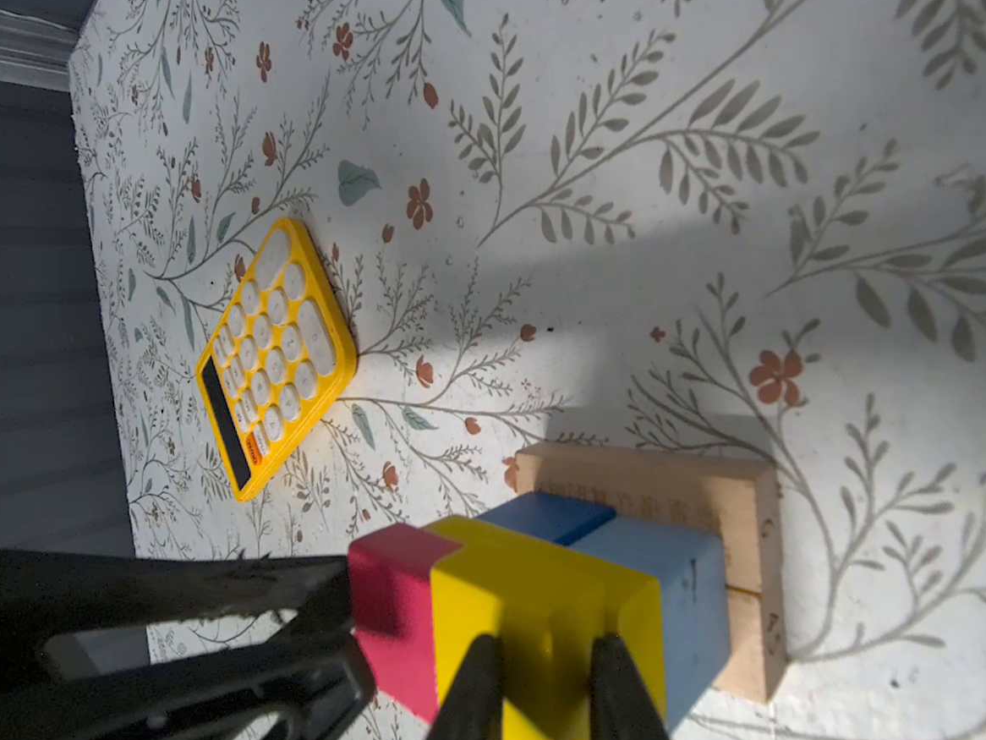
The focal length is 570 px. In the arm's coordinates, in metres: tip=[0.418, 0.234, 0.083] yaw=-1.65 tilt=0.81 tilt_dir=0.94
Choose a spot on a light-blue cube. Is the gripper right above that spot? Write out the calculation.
Light-blue cube: pixel (683, 592)
Going straight down, the gripper lands at: (540, 664)
Error right in the image ≈ 0.006 m
Error up in the image ≈ -0.001 m
Image right, in the arm's axes = (cos(yaw), sin(yaw)) = (cos(-1.65), sin(-1.65)) = (-0.079, -0.997)
Image up, in the arm's axes = (-sin(yaw), cos(yaw)) = (0.997, -0.079)
Move = error right × image right + error up × image up = 0.006 × (-0.079, -0.997) + (-0.001) × (0.997, -0.079) = (-0.001, -0.006) m
Goal = tip + move = (0.418, 0.234) + (-0.001, -0.006) = (0.417, 0.228) m
Length of the move = √((-0.001)² + (-0.006)²) = 0.006 m
Lined up (within 0.02 m)? 0.006 < 0.02, so yes
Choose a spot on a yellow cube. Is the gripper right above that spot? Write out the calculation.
Yellow cube: pixel (537, 573)
Going straight down, the gripper lands at: (540, 664)
Error right in the image ≈ -0.008 m
Error up in the image ≈ 0.009 m
Image right, in the arm's axes = (cos(yaw), sin(yaw)) = (cos(-1.65), sin(-1.65)) = (-0.079, -0.997)
Image up, in the arm's axes = (-sin(yaw), cos(yaw)) = (0.997, -0.079)
Move = error right × image right + error up × image up = -0.008 × (-0.079, -0.997) + 0.009 × (0.997, -0.079) = (0.010, 0.007) m
Goal = tip + move = (0.418, 0.234) + (0.010, 0.007) = (0.428, 0.241) m
Length of the move = √(0.010² + 0.007²) = 0.012 m
Lined up (within 0.02 m)? 0.012 < 0.02, so yes
